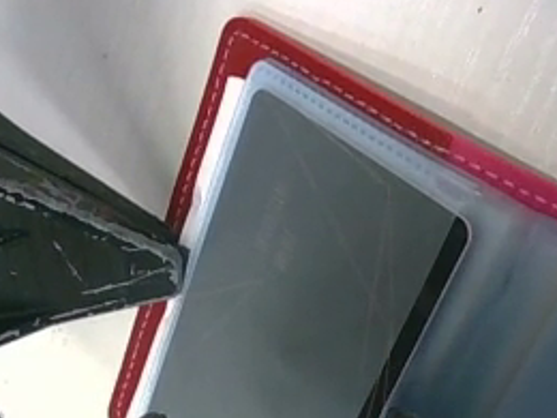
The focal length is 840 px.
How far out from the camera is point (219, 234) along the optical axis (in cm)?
17.2

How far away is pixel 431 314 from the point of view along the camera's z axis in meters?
0.140

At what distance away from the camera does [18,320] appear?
0.571ft

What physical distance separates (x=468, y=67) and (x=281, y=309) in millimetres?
56

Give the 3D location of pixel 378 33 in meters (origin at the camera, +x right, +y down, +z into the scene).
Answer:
(0.018, -0.031, 0.154)

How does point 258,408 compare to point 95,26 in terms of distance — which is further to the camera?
point 95,26

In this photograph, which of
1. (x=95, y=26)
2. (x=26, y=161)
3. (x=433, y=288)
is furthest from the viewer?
(x=95, y=26)

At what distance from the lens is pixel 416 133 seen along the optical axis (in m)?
0.147

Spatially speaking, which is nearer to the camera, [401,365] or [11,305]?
[401,365]

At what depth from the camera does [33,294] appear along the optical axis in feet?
0.567

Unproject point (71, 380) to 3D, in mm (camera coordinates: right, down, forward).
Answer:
(-55, 46, 220)

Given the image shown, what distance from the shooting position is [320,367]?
0.510ft

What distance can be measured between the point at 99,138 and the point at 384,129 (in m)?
0.083

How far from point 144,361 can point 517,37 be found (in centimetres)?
11.4

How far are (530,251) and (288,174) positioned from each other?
0.049m

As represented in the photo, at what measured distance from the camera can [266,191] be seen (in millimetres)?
163

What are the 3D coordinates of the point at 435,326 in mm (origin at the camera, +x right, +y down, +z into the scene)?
(27, 20, 140)

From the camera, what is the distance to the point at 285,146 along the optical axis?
16.0 cm

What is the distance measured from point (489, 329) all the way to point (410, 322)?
0.015 m

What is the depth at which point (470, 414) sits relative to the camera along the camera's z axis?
0.137m

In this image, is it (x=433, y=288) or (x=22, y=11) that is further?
(x=22, y=11)

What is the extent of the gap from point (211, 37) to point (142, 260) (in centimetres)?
4.8

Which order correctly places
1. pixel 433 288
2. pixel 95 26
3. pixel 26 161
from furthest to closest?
pixel 95 26
pixel 26 161
pixel 433 288
